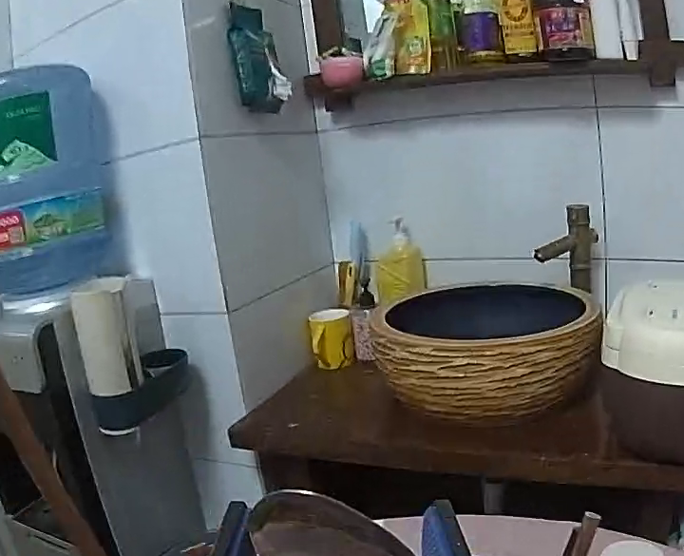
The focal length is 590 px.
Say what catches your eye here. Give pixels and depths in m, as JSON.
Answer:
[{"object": "wooden washstand", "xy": [433, 433], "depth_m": 0.836}, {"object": "counter", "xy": [513, 447], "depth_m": 0.761}]

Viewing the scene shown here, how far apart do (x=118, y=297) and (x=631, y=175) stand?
0.931m

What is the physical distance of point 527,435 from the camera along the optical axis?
0.787m

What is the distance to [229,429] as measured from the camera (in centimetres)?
95.3

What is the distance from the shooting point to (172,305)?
1.028 m

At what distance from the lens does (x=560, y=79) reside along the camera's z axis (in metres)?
1.033

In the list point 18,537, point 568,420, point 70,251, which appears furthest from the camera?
point 18,537

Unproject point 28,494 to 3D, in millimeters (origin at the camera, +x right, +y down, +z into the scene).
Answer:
(-620, 404, 972)

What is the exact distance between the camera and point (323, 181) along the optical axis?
50.92 inches

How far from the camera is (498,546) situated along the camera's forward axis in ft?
1.817

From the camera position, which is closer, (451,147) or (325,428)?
(325,428)

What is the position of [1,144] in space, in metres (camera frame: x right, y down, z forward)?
(-0.538, -0.232, 0.807)

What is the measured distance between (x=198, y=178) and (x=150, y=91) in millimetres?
185

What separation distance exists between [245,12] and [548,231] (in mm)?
714

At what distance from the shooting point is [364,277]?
1245mm

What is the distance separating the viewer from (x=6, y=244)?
84.1cm

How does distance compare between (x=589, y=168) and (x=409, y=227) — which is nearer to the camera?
(x=589, y=168)

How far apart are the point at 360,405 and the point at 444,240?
416 millimetres
